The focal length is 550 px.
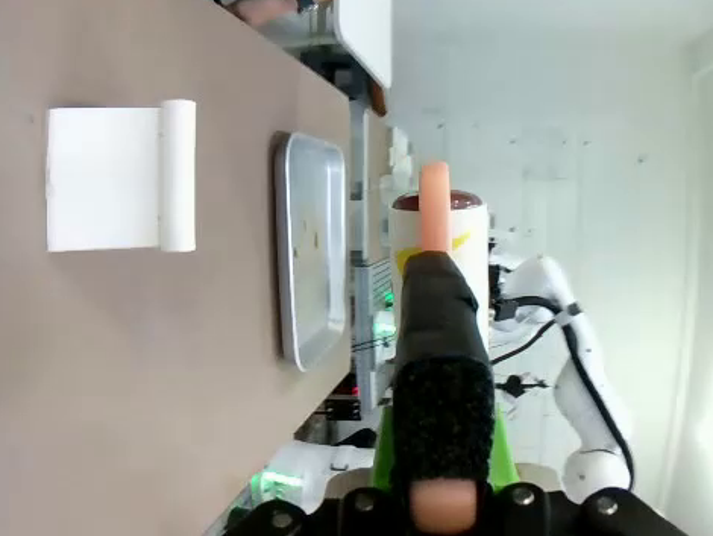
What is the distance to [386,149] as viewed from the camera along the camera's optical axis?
2.413 metres

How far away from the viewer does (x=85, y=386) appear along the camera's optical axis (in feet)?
1.297

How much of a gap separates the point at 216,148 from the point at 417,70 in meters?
3.326

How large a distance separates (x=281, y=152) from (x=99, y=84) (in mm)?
367

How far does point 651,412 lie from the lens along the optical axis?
3365 millimetres

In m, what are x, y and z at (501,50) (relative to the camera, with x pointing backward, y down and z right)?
(-3.436, -1.467, 0.963)

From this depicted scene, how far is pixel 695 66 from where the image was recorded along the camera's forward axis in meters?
2.964

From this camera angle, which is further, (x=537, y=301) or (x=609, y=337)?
(x=609, y=337)

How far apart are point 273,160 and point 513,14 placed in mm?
3033

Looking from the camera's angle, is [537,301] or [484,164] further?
[484,164]

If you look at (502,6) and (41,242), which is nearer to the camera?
(41,242)

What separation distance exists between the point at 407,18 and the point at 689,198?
89.21 inches

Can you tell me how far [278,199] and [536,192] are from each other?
3.060 metres

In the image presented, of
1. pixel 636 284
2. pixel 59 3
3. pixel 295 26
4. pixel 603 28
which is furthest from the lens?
pixel 636 284

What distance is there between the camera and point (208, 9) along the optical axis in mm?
558

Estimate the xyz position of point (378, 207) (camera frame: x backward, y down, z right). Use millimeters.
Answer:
(-2263, -250, 90)

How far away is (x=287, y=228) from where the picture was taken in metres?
0.762

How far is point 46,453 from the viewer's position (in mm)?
345

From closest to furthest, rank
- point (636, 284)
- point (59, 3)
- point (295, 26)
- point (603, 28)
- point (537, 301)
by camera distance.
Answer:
1. point (59, 3)
2. point (537, 301)
3. point (295, 26)
4. point (603, 28)
5. point (636, 284)

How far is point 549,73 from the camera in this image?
3.360 m

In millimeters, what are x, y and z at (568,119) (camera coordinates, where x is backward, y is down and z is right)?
(-3370, -986, 1391)

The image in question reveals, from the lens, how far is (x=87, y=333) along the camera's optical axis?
40.0cm

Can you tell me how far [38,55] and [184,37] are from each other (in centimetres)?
21.5
